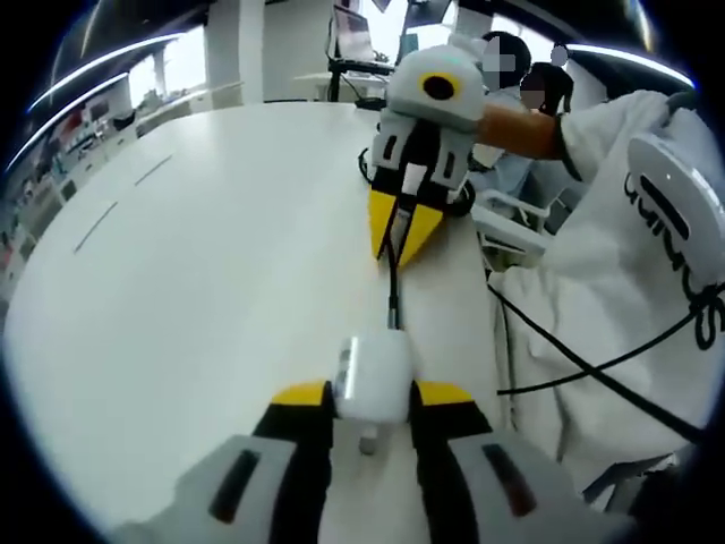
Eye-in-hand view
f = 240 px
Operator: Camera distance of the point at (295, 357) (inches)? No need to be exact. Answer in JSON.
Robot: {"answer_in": 5}
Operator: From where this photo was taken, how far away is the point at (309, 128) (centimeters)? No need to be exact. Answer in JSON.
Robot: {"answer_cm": 41}
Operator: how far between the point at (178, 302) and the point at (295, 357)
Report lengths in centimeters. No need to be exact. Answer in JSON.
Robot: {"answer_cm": 11}
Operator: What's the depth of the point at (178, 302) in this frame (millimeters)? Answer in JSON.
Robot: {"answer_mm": 148}
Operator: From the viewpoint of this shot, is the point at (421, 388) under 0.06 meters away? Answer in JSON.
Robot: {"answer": false}
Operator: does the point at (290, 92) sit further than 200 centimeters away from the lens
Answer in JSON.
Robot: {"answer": true}
